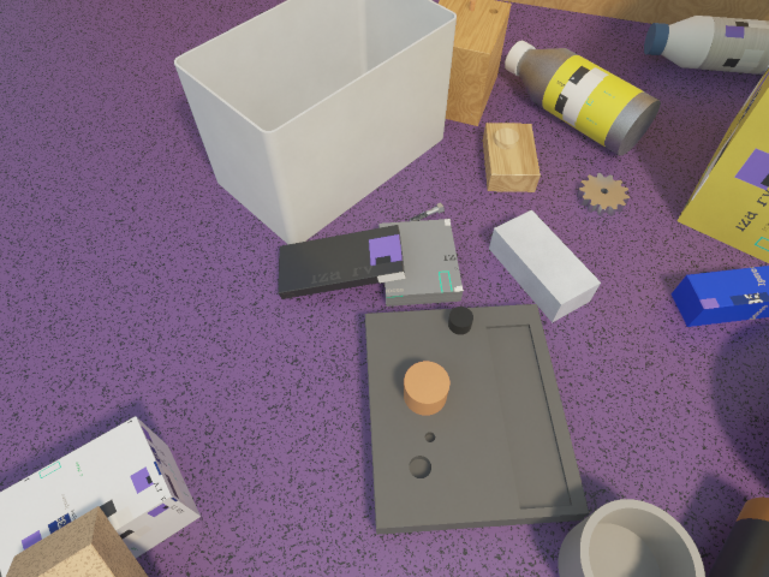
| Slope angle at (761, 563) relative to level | 43 deg |
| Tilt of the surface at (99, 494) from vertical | 90 deg |
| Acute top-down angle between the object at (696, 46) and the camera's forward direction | 82 deg |
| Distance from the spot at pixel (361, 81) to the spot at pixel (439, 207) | 12.8 centimetres |
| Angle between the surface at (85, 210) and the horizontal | 0 deg |
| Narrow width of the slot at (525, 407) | 3.1 centimetres |
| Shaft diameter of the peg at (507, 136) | 2.1 centimetres |
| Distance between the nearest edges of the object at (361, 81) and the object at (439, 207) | 4.7 centimetres |
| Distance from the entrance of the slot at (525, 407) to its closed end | 0.3 centimetres |
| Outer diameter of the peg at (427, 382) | 2.9 centimetres |
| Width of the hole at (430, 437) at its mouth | 0.7 centimetres |
